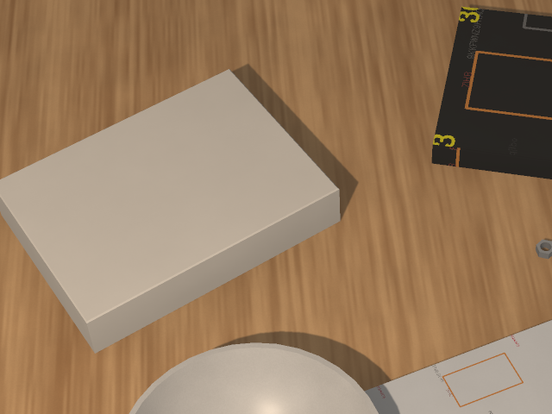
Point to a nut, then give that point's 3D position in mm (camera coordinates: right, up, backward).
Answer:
(542, 253), at (154, -27, -780)

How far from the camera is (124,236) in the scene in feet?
2.53

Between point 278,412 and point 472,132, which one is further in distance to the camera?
point 472,132

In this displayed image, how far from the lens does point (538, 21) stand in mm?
888

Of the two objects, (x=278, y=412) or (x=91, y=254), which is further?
(x=91, y=254)

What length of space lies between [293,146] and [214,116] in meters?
0.06

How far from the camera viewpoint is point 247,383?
0.72 meters

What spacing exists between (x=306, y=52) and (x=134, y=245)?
0.21 m

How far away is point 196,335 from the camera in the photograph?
76.2cm

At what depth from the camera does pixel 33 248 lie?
0.78 metres

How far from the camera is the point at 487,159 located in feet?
2.69

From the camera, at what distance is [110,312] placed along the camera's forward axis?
740 millimetres

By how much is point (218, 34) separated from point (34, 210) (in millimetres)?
205

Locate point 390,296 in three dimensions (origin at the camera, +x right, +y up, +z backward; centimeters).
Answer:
(6.5, -5.1, -77.2)

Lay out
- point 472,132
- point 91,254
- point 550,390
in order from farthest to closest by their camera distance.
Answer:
point 472,132
point 91,254
point 550,390

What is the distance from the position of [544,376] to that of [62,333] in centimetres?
26.9

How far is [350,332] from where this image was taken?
0.76 metres

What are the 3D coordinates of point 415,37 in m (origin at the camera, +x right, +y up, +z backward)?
(0.093, 0.114, -0.908)
